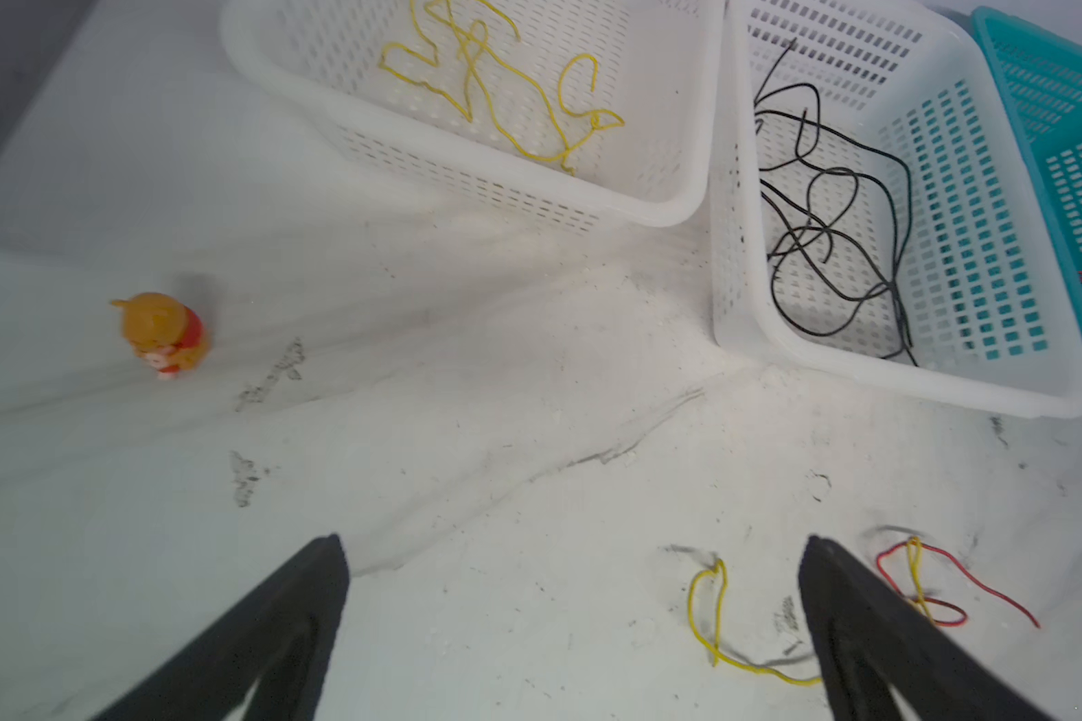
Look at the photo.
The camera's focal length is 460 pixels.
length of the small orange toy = 5 cm
